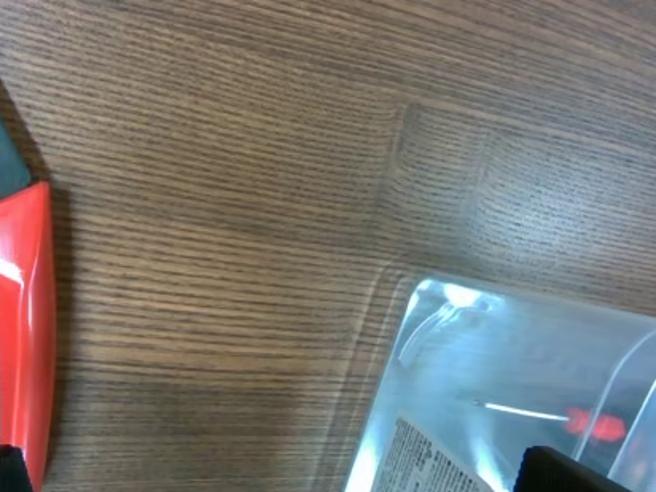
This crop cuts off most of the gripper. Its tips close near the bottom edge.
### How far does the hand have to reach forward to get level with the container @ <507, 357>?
9.6 cm

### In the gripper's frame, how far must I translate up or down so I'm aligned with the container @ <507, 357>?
3.9 cm down

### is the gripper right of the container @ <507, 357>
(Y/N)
N

